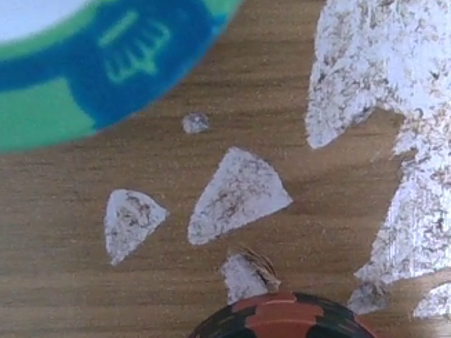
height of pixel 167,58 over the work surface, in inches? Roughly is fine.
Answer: 2 inches
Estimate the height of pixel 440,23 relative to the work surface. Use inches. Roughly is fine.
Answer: 0 inches
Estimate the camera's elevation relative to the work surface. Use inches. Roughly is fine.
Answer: 3 inches
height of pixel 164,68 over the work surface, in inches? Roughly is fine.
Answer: 2 inches
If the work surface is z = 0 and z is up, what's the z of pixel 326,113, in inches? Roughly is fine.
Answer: 0 inches
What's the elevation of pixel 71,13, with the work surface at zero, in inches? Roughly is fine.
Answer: 2 inches
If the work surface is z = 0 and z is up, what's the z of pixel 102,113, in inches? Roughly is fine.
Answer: 2 inches
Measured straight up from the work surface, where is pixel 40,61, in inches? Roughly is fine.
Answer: 2 inches
